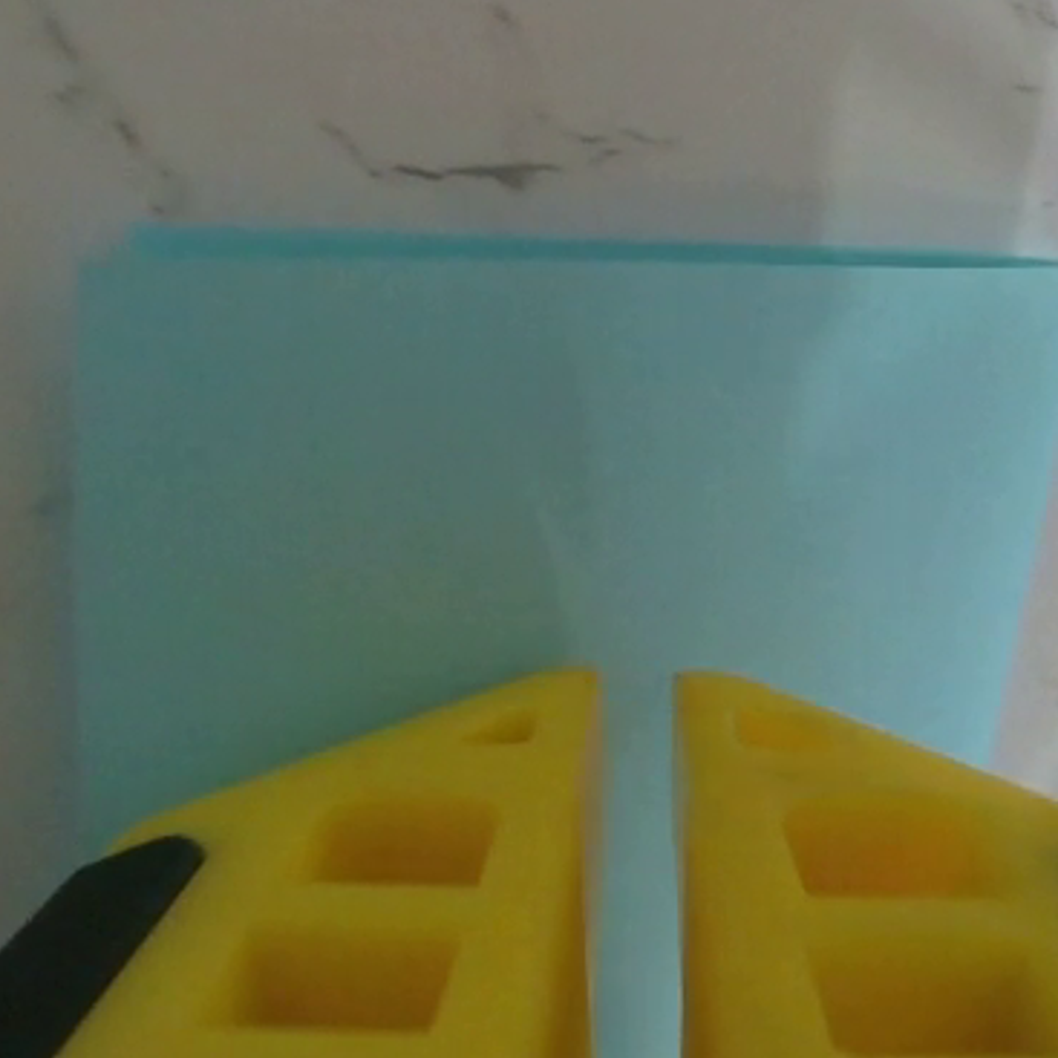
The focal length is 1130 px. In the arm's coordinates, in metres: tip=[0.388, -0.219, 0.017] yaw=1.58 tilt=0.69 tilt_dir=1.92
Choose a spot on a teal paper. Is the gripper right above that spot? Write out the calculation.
Teal paper: at (396, 477)
Going straight down, the gripper lands at: (604, 703)
Gap right in the picture ≈ -0.018 m
Gap up in the picture ≈ 0.026 m
Picture right, in the arm's axes = (cos(yaw), sin(yaw)) = (cos(1.58), sin(1.58)) = (-0.009, 1.000)
Picture up, in the arm's axes = (-sin(yaw), cos(yaw)) = (-1.000, -0.009)
Move = gap right × picture right + gap up × picture up = -0.018 × (-0.009, 1.000) + 0.026 × (-1.000, -0.009) = (-0.026, -0.018) m
Target = tip + move = (0.388, -0.219) + (-0.026, -0.018) = (0.362, -0.237) m
Length of the move = √((-0.026)² + (-0.018)²) = 0.032 m
Lined up (within 0.02 m)? 0.032 ≥ 0.02, so no
